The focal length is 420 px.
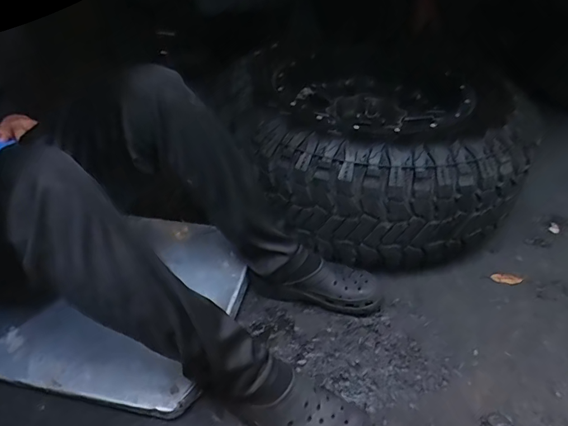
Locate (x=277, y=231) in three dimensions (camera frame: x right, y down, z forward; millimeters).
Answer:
(-12, 34, 770)

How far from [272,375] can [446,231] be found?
1.394ft

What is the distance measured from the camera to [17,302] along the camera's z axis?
78.9 centimetres

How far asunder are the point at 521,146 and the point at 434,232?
0.23 metres

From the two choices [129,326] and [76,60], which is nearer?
[129,326]

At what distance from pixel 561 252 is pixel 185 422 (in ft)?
2.88

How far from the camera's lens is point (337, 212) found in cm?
78.7

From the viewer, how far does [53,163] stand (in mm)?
471

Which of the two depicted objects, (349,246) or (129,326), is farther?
(349,246)

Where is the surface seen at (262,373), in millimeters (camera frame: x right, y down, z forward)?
(-32, 238, 623)

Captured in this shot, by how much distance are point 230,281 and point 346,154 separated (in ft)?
1.11

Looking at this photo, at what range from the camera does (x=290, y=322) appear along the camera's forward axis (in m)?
0.81

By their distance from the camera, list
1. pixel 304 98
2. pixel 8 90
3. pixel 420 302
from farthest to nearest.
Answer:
1. pixel 8 90
2. pixel 304 98
3. pixel 420 302

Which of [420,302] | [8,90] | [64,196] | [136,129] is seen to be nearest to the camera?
[64,196]

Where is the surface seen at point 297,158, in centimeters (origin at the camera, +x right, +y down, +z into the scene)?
(2.5, -10.1, 77.3)

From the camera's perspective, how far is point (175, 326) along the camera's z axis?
53.5 cm

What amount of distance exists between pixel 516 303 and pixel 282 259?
488mm

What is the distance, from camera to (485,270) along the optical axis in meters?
0.92

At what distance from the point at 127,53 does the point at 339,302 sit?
1190 millimetres

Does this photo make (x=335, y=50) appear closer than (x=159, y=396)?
No

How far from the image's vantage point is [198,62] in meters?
1.76

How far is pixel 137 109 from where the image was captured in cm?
63.8

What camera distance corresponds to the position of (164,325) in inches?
20.86
